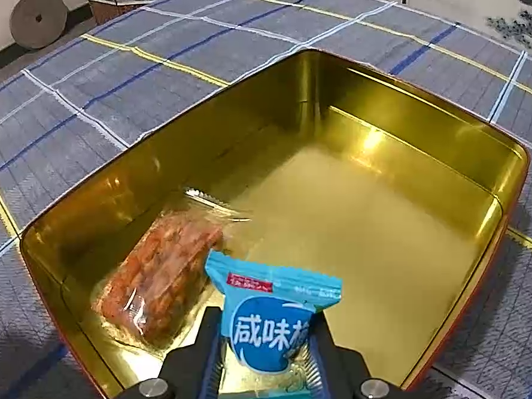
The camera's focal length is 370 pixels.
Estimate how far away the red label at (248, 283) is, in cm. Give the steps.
Physical size ≈ 1.4 cm
Endpoints: (227, 278), (272, 289)
Size in the image = sqrt((272 - 227)^2 + (289 - 278)^2) = 46 px
Distance from the camera = focal length * physical size / size in the image = 370 * 1.4 / 46 = 11.3 cm
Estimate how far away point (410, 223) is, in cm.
20.7
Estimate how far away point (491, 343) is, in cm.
15.5
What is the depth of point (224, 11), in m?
0.453
